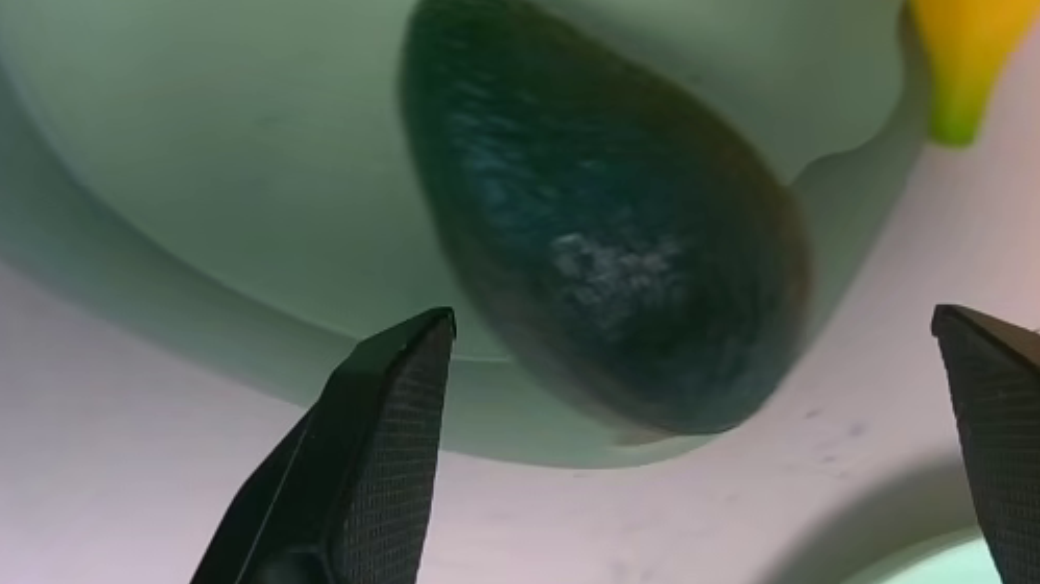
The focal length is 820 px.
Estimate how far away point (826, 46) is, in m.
0.187
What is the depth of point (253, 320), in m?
0.173
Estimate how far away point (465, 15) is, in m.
0.153
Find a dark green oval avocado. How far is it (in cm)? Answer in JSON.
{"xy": [620, 234], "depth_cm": 13.5}
